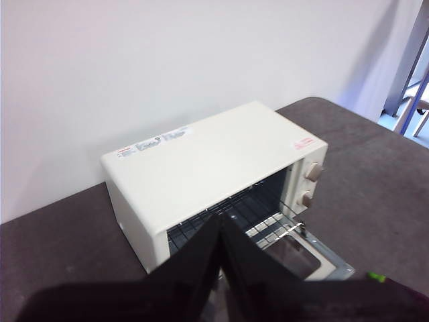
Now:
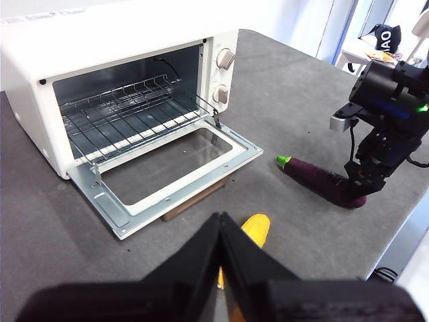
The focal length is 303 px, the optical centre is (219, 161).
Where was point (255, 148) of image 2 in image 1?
[345, 266]
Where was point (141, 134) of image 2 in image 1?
hidden
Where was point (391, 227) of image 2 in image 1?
out of view
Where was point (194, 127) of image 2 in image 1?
[279, 233]
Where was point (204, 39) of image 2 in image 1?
[295, 161]
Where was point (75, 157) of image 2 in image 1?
hidden
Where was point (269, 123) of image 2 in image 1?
[352, 220]
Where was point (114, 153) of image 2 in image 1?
hidden
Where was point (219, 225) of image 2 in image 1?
on the gripper
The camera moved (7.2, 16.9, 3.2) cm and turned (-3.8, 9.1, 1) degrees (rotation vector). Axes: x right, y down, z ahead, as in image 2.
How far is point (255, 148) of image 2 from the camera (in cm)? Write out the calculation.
Match in image 1: (345, 266)
Lens distortion: small
Corrected for the turn = (345, 266) rotated by (3.8, -9.1, -1) degrees = (291, 238)
Parallax in y = 238 - 148 = 90 px
Pixels from centre = 238 - 161 = 77 px
Depth = (focal length * move down - pixels from centre * move ahead) / parallax = (303 * 16.9 - 77 * 3.2) / 90 = (5120.7 - 246.4) / 90 = 4874.3 / 90 = 54.2 cm
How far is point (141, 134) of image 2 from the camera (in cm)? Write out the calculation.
Match in image 1: hidden, so can't triangulate
Depth by eye ~ 54.2 cm
